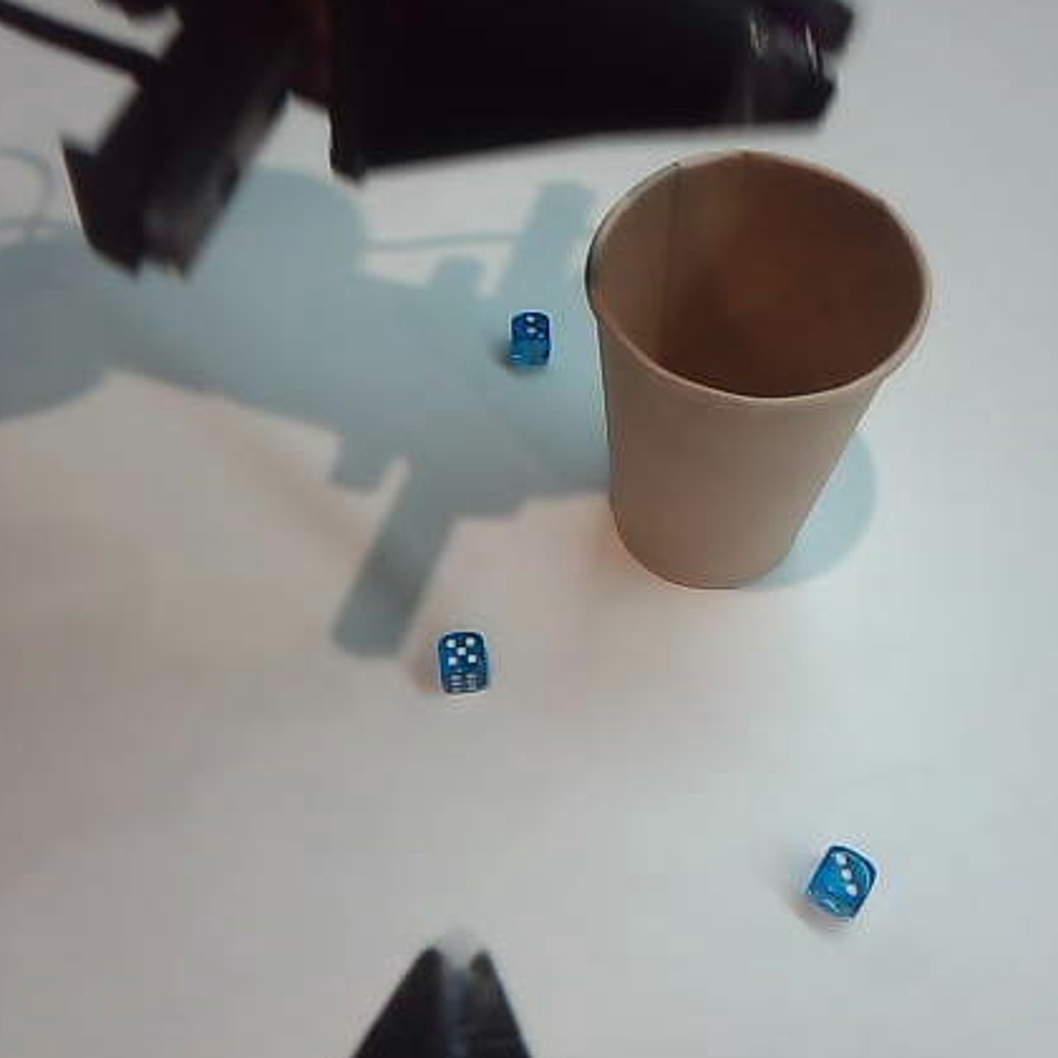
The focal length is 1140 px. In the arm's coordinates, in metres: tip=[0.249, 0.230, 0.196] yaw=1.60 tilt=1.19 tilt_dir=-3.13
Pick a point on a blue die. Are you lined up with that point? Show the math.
Blue die: pixel (840, 882)
Where the gripper would land if lowered vertically: below the picture
Error right in the picture ≈ 0.075 m
Error up in the picture ≈ 0.060 m
Picture right, in the arm's axes = (cos(yaw), sin(yaw)) = (cos(1.60), sin(1.60)) = (-0.029, 1.000)
Picture up, in the arm's axes = (-sin(yaw), cos(yaw)) = (-1.000, -0.029)
Move = error right × picture right + error up × picture up = 0.075 × (-0.029, 1.000) + 0.060 × (-1.000, -0.029) = (-0.062, 0.073) m
New position = tip + move = (0.249, 0.230) + (-0.062, 0.073) = (0.187, 0.303) m
Length of the move = √((-0.062)² + 0.073²) = 0.096 m
Lined up (within 0.02 m)? 0.096 ≥ 0.02, so no
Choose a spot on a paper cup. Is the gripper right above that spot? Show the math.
Paper cup: pixel (756, 285)
Where the gripper would land if lowered vertically: below the picture
Error right in the picture ≈ 0.058 m
Error up in the picture ≈ 0.195 m
Picture right, in the arm's axes = (cos(yaw), sin(yaw)) = (cos(1.60), sin(1.60)) = (-0.029, 1.000)
Picture up, in the arm's axes = (-sin(yaw), cos(yaw)) = (-1.000, -0.029)
Move = error right × picture right + error up × picture up = 0.058 × (-0.029, 1.000) + 0.195 × (-1.000, -0.029) = (-0.197, 0.052) m
New position = tip + move = (0.249, 0.230) + (-0.197, 0.052) = (0.052, 0.282) m
Length of the move = √((-0.197)² + 0.052²) = 0.204 m
Lined up (within 0.02 m)? 0.204 ≥ 0.02, so no
